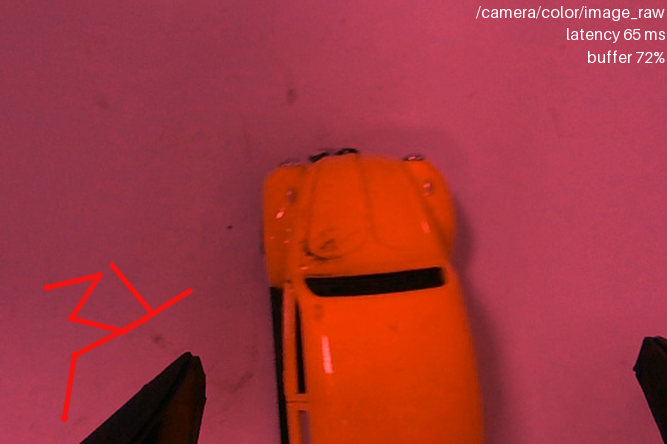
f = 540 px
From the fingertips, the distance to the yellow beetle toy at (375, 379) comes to 0.6 cm.
